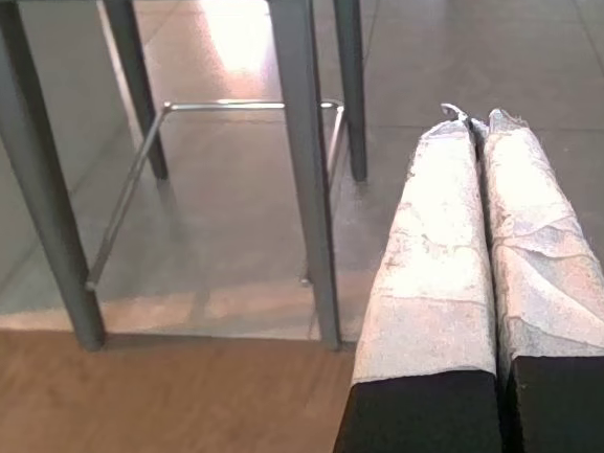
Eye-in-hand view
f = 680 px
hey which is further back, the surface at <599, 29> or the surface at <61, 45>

The surface at <599, 29>

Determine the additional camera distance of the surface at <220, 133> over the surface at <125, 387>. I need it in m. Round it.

0.51 metres

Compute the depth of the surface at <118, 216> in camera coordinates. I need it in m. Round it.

1.09 metres

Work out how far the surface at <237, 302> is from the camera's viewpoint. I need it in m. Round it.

1.12 metres

